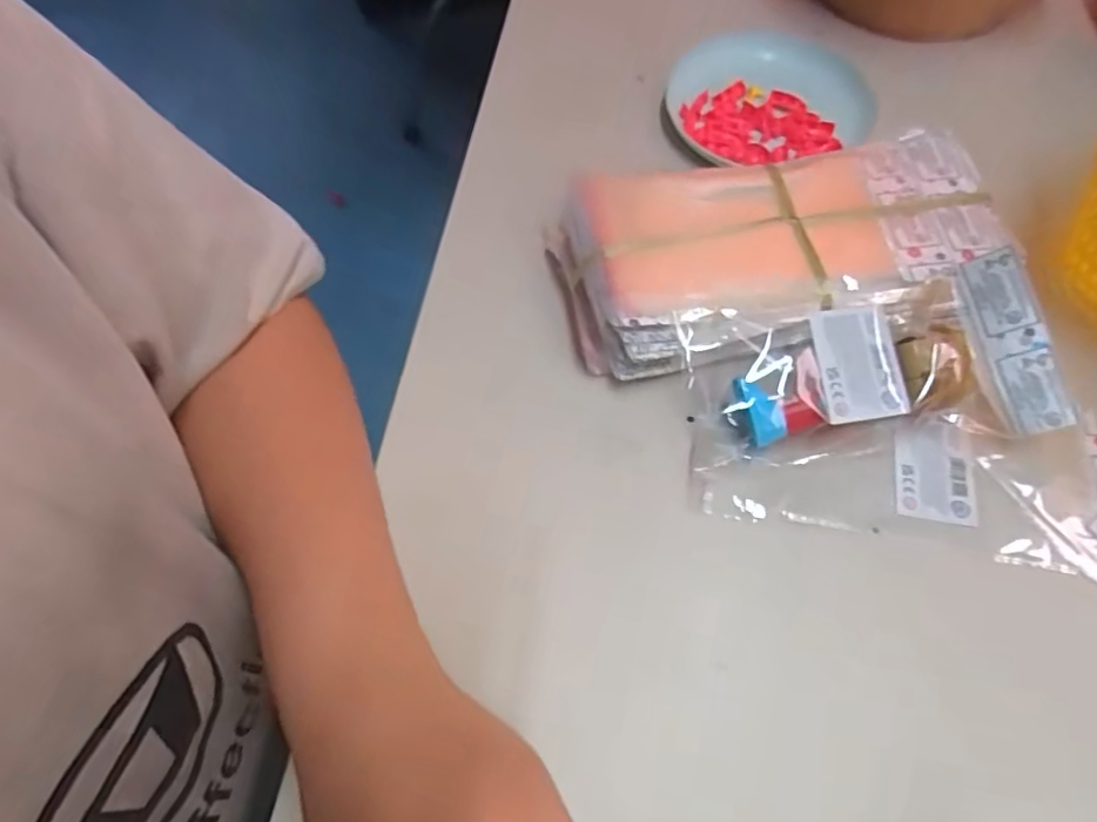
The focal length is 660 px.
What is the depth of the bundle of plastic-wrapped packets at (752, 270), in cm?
40.6
